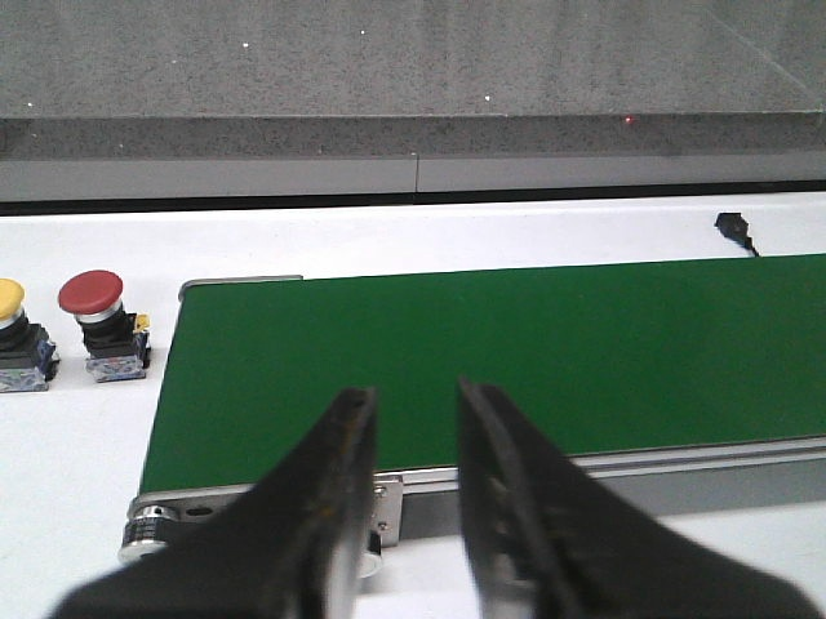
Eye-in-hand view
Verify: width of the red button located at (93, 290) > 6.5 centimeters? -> no
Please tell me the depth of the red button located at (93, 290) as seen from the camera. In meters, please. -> Approximately 0.404 meters.
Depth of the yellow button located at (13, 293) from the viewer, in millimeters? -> 402 millimeters.
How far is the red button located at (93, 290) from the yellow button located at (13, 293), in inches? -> Close to 1.9 inches.
